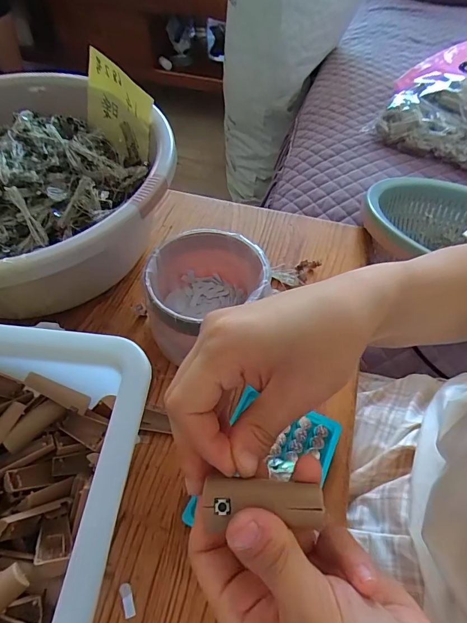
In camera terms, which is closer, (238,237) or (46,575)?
(46,575)

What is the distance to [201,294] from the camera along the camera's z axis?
17.66 inches

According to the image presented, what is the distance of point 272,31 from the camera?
0.881 m

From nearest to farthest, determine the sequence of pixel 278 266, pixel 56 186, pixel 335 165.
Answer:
pixel 56 186 < pixel 278 266 < pixel 335 165

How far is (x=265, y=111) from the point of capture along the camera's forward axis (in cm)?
108.6

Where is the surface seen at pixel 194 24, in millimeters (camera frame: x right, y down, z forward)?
(-161, -1170, 1599)

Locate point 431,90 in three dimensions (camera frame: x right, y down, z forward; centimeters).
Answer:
(39.1, -43.6, 77.5)

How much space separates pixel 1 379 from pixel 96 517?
14.0 cm

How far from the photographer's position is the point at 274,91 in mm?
1026

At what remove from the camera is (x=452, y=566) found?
0.246 metres

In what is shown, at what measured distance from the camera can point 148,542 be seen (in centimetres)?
31.5

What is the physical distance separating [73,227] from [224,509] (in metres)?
0.348

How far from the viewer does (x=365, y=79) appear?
957mm

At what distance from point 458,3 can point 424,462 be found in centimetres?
147.5

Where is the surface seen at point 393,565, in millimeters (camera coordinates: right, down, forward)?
(123, 194, 301)

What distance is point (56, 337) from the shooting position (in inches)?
11.03

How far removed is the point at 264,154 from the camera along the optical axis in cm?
120.6

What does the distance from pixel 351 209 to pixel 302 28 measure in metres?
0.516

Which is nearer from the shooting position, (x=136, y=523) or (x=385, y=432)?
(x=136, y=523)

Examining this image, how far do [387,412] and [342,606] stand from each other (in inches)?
11.05

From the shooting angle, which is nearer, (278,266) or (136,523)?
(136,523)

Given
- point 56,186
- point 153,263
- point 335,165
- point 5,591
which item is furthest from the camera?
point 335,165

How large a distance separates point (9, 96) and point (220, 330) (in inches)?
19.53
